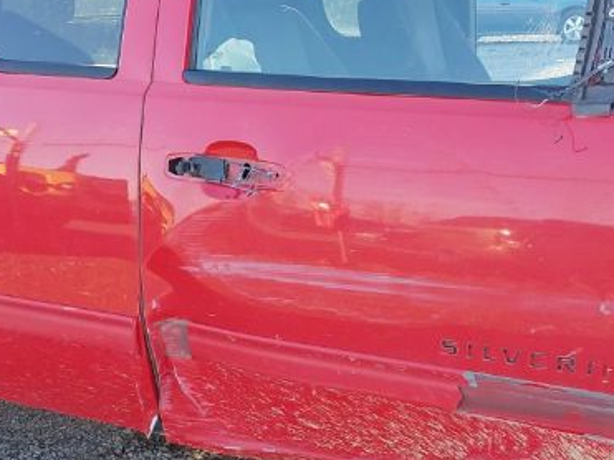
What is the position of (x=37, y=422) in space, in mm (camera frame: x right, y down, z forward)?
(-1071, 764, 4261)

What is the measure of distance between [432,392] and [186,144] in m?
0.85

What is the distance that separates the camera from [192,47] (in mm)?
2790

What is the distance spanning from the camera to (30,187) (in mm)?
2927

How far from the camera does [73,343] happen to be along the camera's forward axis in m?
3.01

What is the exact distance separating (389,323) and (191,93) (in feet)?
2.49

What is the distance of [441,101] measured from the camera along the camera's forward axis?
247 cm

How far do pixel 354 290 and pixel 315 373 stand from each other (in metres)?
0.25

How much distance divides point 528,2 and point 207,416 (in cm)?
130

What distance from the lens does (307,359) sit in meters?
2.66

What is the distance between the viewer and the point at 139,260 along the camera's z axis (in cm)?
280

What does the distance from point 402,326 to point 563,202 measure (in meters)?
0.46

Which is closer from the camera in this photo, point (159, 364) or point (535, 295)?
point (535, 295)

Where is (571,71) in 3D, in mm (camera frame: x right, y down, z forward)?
(556, -329, 2358)

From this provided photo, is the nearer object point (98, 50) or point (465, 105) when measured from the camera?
point (465, 105)

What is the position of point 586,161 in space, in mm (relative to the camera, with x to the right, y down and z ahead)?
(572, -138, 2278)

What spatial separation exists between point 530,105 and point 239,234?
743 mm

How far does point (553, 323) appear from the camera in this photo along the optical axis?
2.34 m

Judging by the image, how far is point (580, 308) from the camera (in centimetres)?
231

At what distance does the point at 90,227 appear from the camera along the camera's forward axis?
9.37 feet

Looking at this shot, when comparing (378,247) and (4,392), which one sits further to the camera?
(4,392)
